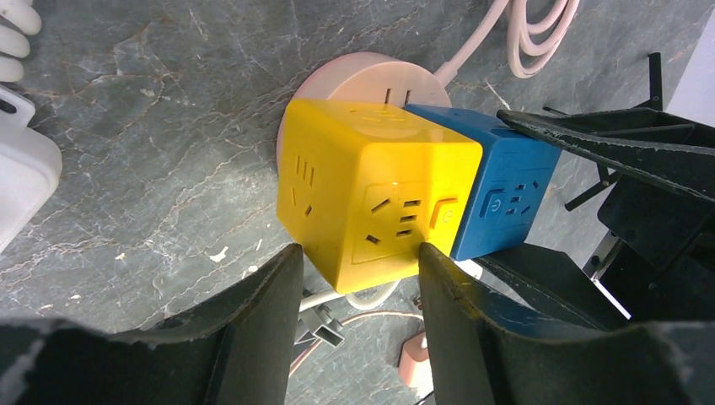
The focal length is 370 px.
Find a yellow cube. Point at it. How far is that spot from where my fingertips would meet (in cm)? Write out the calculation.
Where the fingertips would meet: pixel (358, 249), depth ≈ 14.9 cm
Yellow cube: pixel (379, 168), depth ≈ 11.8 cm
Ahead = object depth - fingertip depth = 11.8 - 14.9 = -3.1 cm
Right of the fingertips ≈ 0.7 cm
Down from the fingertips ≈ -3.0 cm
Straight-line distance = √(ahead² + right² + down²) = √((-3.1)² + 0.7² + (-3.0)²) = 4.4 cm
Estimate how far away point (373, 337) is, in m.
0.335
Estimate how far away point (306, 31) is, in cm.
17.0
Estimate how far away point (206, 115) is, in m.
0.162
